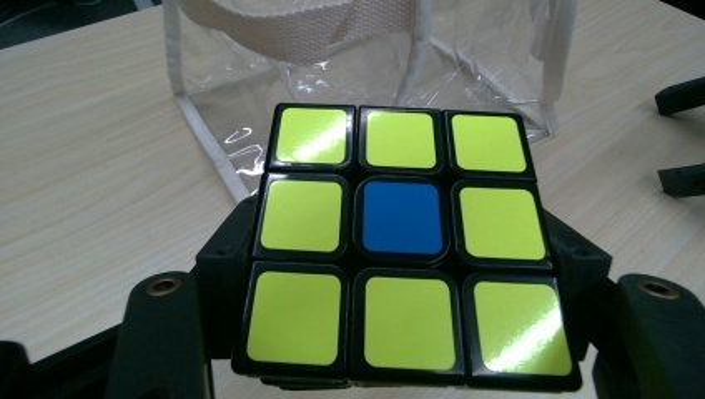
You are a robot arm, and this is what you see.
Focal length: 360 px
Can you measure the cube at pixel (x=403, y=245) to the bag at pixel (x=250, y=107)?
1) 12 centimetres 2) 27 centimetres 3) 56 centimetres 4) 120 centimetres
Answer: 2
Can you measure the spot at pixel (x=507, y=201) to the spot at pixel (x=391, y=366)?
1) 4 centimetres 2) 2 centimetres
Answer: 1
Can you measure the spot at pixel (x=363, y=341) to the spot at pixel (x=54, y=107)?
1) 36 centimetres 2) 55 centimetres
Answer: 1
